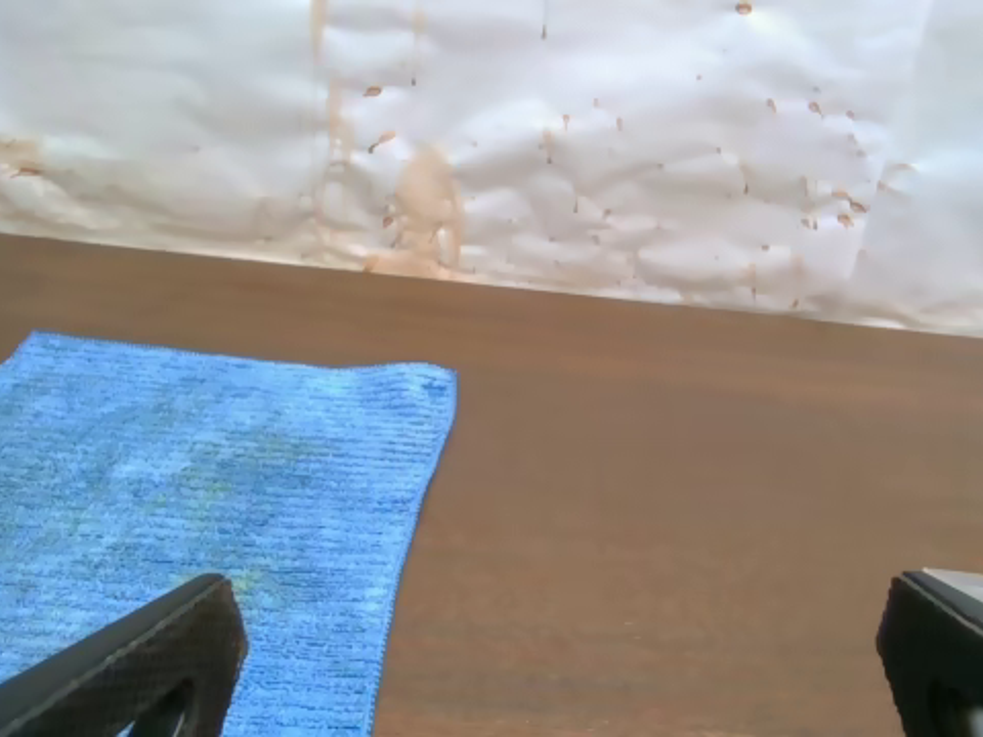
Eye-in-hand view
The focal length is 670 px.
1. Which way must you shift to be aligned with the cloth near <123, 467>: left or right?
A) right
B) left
B
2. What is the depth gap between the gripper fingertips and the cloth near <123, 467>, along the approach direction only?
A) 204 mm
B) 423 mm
A
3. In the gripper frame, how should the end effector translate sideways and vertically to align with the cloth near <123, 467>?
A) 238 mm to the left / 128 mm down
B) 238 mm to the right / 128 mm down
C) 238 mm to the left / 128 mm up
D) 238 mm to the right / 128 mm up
A
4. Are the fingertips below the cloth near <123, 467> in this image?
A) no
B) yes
B
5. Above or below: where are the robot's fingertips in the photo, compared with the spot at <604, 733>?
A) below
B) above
B
